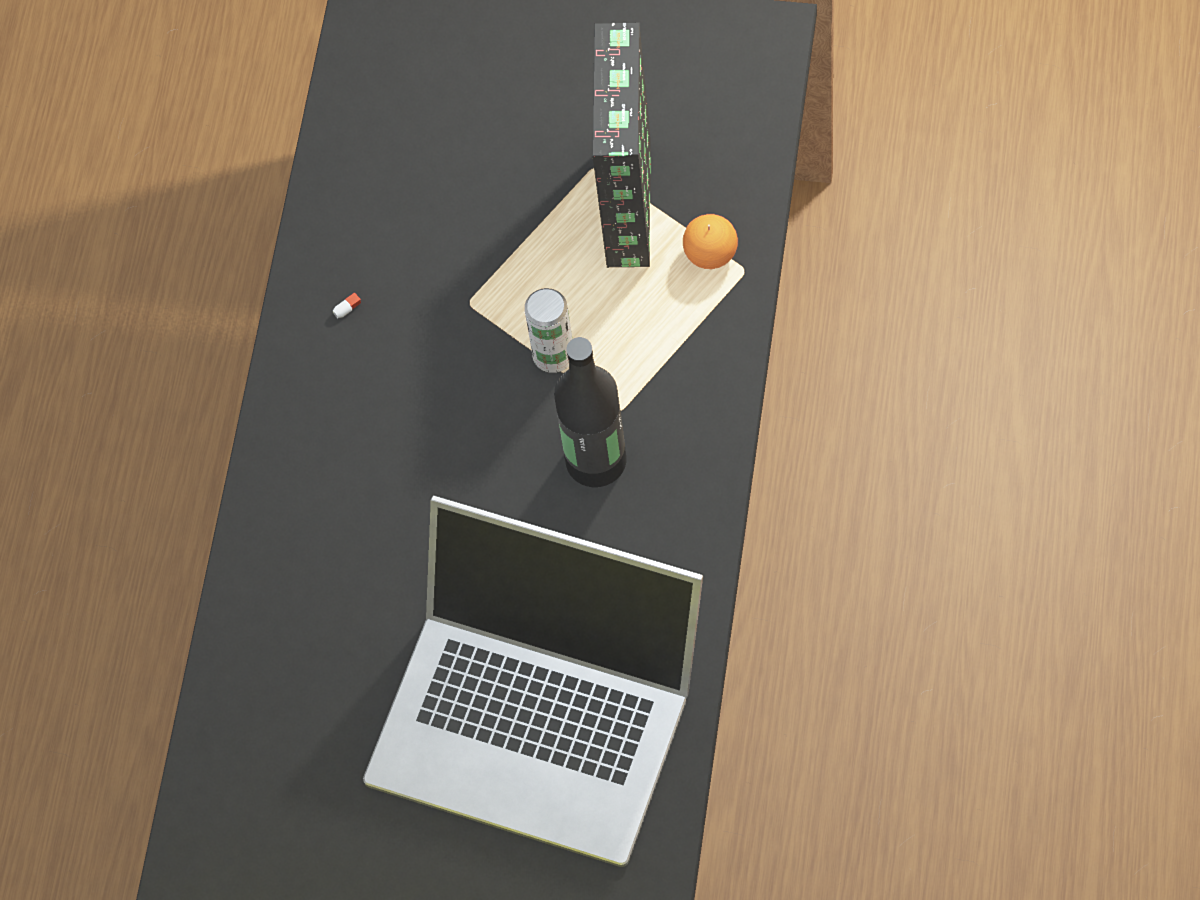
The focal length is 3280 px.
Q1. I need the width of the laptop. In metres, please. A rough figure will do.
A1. 0.3 m

